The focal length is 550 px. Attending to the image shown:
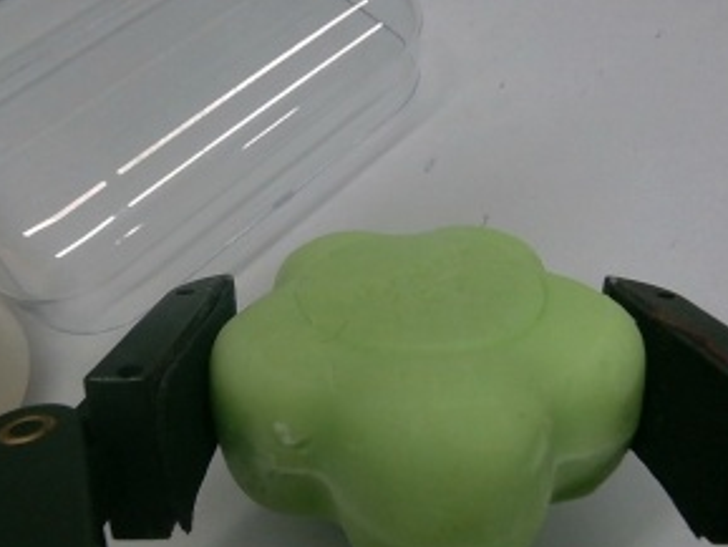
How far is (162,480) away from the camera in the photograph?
7.1cm

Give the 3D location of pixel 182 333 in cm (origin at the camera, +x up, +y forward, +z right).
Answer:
(-0.9, 8.0, -2.7)

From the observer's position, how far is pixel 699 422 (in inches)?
3.02

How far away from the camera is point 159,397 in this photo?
0.230 feet

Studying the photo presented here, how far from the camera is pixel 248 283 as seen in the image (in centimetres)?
20.0

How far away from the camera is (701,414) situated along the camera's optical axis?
0.250ft

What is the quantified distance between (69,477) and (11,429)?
14 mm

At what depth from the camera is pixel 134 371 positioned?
7.2cm

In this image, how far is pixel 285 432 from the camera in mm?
74

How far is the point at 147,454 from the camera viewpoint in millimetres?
70

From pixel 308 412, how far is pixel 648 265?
17.0 cm

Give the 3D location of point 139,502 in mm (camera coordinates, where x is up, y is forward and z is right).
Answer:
(-31, 72, -30)

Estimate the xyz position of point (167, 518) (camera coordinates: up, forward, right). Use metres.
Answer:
(-0.033, 0.073, -0.026)

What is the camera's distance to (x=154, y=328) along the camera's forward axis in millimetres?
82
